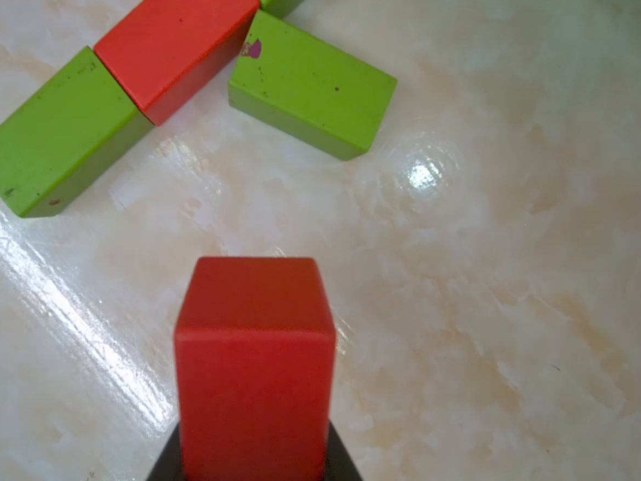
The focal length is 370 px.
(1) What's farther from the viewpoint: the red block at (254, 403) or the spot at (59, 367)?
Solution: the spot at (59, 367)
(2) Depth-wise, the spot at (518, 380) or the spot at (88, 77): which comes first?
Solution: the spot at (88, 77)
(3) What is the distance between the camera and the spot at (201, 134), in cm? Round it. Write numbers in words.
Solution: sixteen centimetres
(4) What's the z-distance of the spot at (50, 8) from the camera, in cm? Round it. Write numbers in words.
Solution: fourteen centimetres
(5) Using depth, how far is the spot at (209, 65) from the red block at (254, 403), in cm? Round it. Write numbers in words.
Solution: thirteen centimetres
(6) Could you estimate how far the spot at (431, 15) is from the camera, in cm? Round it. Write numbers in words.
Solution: nineteen centimetres
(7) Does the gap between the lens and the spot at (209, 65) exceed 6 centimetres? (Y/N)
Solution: Y
